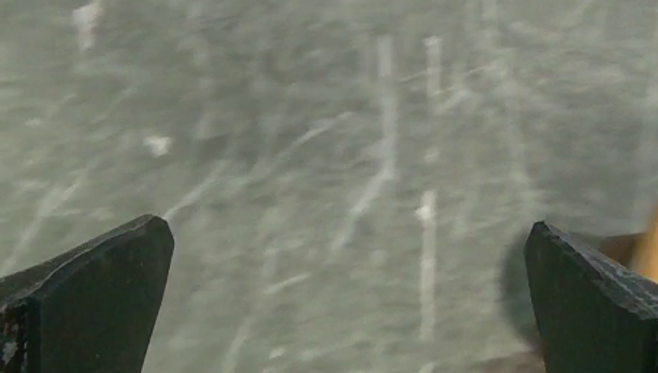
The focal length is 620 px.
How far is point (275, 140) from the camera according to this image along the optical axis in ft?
1.261

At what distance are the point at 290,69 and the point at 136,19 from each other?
96 millimetres

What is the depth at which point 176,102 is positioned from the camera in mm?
364

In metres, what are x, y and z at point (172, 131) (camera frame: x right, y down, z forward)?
(-0.089, -0.032, 0.360)

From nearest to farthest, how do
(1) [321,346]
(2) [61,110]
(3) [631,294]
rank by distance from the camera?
1. (3) [631,294]
2. (2) [61,110]
3. (1) [321,346]

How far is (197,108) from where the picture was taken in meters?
0.369

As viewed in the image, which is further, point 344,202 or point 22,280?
point 344,202

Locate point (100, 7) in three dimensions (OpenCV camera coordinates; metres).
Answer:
(-0.129, -0.101, 0.356)

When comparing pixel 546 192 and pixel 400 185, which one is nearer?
pixel 400 185

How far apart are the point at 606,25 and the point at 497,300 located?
0.888 feet

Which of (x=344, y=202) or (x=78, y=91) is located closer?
(x=78, y=91)

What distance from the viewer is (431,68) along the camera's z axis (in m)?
0.441

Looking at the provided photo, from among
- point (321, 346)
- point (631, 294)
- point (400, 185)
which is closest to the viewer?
point (631, 294)

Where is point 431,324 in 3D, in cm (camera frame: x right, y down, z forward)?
(6.7, 9.0, 40.7)

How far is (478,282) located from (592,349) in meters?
0.331

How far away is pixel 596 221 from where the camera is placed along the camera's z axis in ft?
1.576

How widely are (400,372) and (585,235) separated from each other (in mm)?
190

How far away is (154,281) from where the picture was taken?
0.145 metres

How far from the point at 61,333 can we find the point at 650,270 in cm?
28.7

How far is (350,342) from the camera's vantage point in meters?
0.382

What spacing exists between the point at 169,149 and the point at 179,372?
122 mm

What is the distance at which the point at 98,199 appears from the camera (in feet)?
1.115

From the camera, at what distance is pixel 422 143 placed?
0.427 meters
